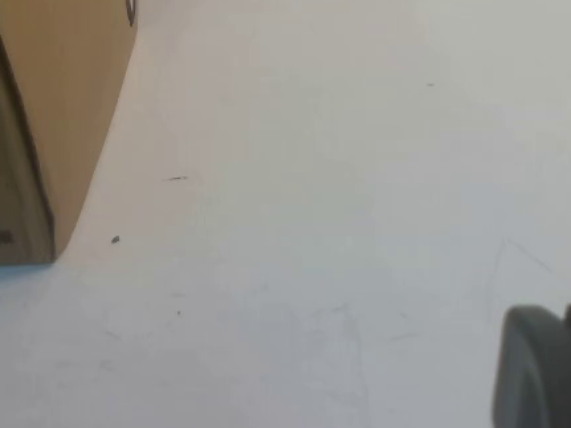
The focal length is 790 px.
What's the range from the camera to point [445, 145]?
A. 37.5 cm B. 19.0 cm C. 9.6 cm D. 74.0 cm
A.
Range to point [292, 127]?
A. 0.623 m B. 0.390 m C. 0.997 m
B.
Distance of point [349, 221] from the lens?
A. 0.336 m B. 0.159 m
A.
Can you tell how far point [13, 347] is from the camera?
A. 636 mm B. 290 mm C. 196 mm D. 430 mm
B.
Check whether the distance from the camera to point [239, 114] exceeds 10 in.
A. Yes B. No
A.
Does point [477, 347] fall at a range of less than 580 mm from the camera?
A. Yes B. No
A.
